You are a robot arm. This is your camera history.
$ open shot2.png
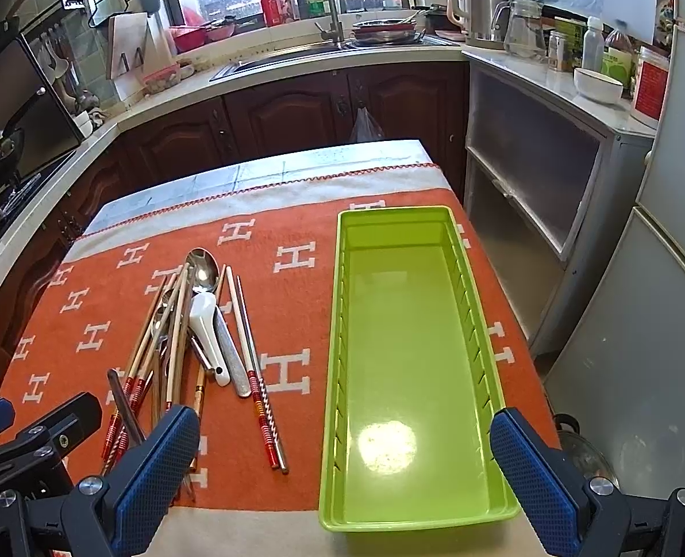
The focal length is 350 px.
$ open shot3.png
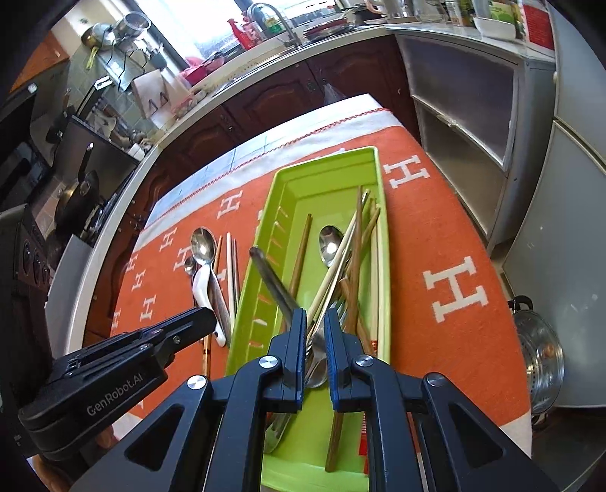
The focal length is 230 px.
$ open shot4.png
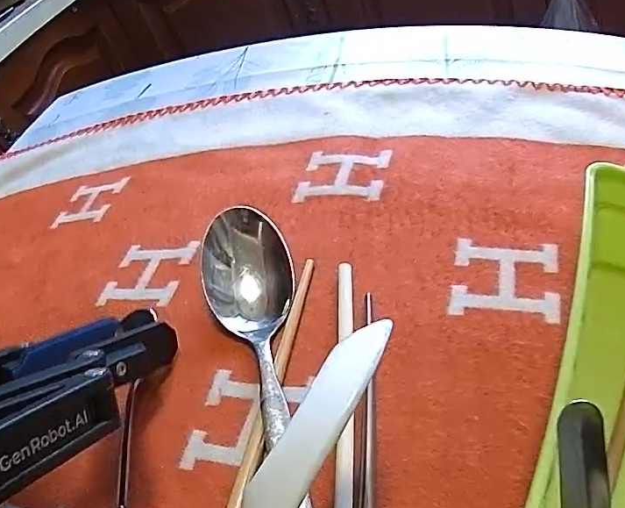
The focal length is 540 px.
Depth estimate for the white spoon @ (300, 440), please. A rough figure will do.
11 centimeters.

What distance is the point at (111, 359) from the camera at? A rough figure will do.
19 centimeters.

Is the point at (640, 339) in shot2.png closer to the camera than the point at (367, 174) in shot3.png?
Nope.

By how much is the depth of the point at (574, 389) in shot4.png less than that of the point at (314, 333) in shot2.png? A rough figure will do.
15 centimeters.

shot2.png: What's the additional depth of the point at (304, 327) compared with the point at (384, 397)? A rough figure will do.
6 centimeters.

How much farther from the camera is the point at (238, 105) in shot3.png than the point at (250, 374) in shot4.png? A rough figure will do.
54 centimeters.

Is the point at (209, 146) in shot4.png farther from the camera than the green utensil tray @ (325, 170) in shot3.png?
Yep.

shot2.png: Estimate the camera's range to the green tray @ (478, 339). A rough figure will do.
26 centimeters.

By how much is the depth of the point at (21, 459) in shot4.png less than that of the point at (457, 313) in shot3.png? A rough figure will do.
3 centimeters.

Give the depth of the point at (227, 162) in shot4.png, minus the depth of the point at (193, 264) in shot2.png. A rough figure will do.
-6 centimeters.

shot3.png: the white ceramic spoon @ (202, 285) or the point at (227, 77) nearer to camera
The white ceramic spoon @ (202, 285).

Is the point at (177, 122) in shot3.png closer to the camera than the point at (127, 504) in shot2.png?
Nope.

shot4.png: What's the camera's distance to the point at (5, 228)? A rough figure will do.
37 centimeters.

